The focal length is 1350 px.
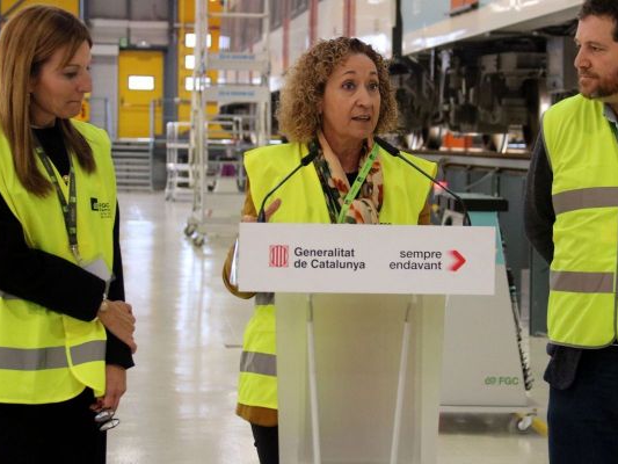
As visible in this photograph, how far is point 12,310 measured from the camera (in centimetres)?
260

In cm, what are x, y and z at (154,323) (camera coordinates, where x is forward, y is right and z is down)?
(914, -103, 61)

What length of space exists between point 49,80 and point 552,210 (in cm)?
117

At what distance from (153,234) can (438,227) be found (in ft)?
47.5

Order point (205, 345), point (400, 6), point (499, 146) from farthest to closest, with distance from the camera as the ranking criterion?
point (499, 146), point (400, 6), point (205, 345)

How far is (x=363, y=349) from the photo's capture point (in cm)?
263

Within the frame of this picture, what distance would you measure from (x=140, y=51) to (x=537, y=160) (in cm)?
3392

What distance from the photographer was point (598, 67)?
9.06ft

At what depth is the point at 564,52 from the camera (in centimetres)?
970

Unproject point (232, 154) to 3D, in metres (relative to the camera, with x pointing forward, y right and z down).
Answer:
(20.54, -1.16, -1.17)

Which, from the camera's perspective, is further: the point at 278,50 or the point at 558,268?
the point at 278,50

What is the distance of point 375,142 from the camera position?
114 inches

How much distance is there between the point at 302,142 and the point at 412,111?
42.1ft

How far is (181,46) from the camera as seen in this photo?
34.1 m

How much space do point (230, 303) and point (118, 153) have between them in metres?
23.4

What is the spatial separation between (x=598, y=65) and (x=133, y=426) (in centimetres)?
367

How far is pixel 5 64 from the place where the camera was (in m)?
2.61

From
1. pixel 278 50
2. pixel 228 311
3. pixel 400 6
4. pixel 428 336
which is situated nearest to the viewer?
pixel 428 336

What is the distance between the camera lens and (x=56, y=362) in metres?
2.64

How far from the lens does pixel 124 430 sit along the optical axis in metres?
5.85

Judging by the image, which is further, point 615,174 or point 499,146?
point 499,146

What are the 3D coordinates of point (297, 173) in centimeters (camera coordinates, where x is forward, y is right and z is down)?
(278, -2, -12)

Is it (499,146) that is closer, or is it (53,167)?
(53,167)
